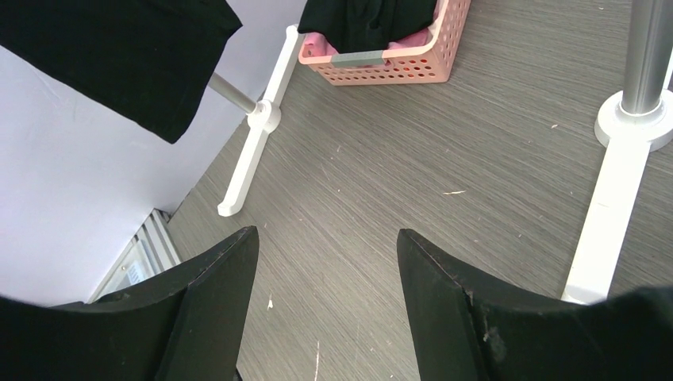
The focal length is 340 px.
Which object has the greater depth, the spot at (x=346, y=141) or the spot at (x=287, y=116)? The spot at (x=287, y=116).
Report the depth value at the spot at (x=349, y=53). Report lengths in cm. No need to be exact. 45 cm.
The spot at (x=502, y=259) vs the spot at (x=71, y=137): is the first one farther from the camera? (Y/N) N.
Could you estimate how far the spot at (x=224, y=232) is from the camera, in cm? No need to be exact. 59 cm.
